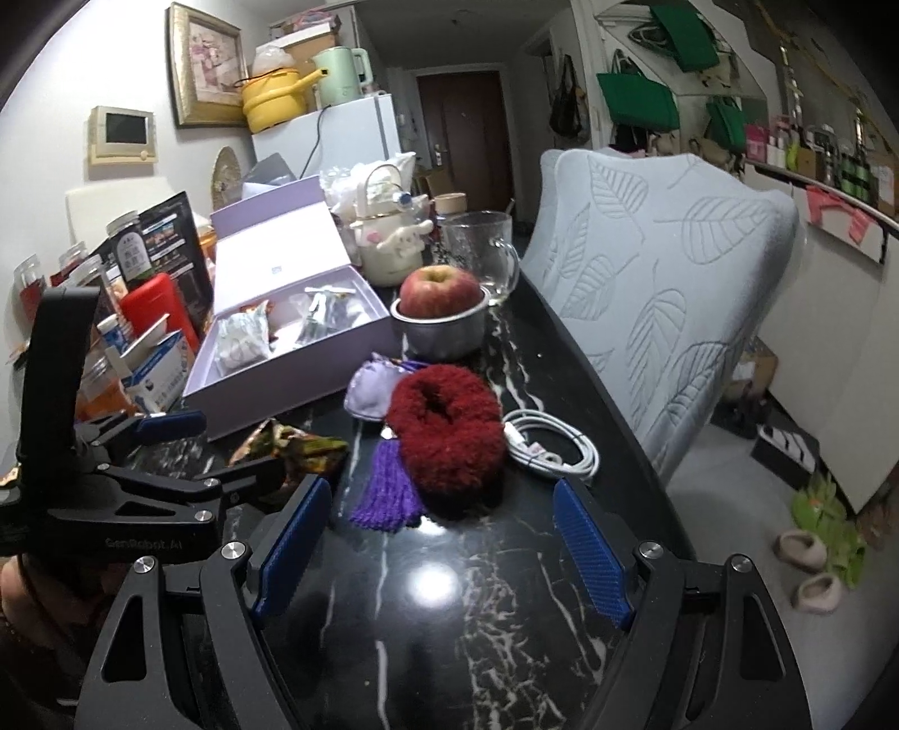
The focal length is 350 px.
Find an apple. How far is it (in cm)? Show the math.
Pixel: (432, 292)
Edge pixels: (399, 294), (480, 288)
Span in the image = sqrt((480 - 399)**2 + (294 - 288)**2) = 81 px
True span ~ 7.5 cm
Distance = focal length * true span / span in the image = 350 * 7.5 / 81 = 32.4 cm
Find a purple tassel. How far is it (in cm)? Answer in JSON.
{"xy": [388, 505], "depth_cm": 21.1}
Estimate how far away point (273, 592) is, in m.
0.065
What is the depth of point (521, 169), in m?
3.236
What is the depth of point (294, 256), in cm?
48.6
